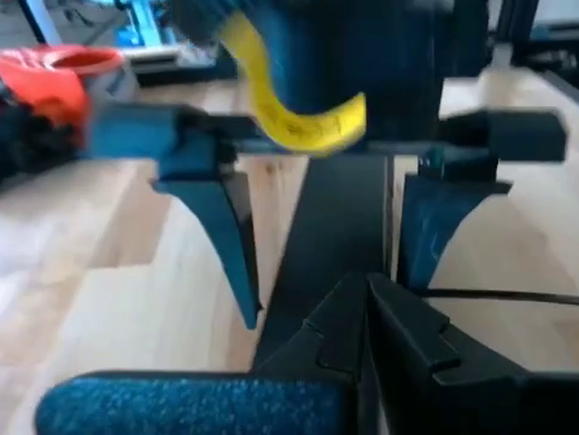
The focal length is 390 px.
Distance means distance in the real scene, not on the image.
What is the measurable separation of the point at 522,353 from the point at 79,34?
4.031m

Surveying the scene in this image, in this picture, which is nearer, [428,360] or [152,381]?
[152,381]

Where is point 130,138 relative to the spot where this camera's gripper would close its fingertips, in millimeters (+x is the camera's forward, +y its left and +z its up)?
(37, 77, 48)

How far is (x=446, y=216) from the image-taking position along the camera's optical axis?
0.503ft

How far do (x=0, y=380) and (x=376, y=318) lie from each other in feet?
0.736

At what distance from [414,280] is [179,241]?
17.7 centimetres

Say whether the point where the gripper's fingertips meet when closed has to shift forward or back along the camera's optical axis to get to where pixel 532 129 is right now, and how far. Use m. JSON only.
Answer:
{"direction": "forward", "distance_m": 0.023}

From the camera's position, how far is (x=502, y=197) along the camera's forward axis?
0.926 feet

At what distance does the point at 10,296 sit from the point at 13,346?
44mm

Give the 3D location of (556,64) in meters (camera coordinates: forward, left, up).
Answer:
(0.456, -0.334, 0.191)

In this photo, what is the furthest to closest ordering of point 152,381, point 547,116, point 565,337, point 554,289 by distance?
point 554,289, point 565,337, point 547,116, point 152,381

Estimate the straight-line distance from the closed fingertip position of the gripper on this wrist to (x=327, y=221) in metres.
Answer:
0.170

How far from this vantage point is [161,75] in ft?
1.690

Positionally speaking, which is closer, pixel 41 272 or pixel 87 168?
pixel 41 272

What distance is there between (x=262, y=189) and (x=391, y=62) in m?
0.239

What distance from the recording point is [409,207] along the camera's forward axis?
0.536 ft

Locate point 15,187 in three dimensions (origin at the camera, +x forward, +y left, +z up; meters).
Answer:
(0.365, 0.239, 0.026)

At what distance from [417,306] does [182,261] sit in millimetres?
215

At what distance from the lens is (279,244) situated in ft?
0.890

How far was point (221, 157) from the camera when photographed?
0.159m

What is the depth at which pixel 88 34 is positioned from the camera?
3.402 metres

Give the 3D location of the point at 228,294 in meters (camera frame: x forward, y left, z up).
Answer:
(0.244, 0.037, -0.047)

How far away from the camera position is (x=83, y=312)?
24.7 centimetres

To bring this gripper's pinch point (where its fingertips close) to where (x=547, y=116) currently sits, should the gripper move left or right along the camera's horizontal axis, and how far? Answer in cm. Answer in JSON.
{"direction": "right", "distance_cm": 7.2}

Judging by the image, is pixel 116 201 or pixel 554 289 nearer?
pixel 554 289

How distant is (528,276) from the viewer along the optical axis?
0.225 meters

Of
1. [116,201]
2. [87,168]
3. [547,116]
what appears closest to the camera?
[547,116]
